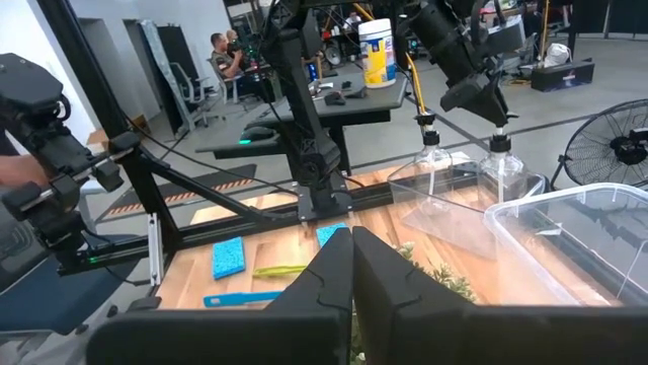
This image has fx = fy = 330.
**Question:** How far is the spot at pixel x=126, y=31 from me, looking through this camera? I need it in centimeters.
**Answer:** 505.0 centimeters

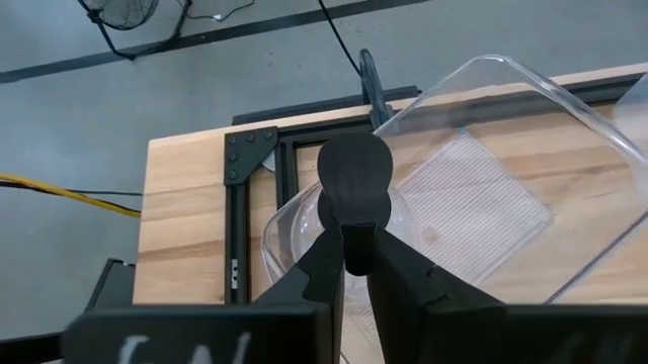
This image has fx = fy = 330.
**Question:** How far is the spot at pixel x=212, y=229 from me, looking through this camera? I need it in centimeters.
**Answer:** 35.0 centimeters

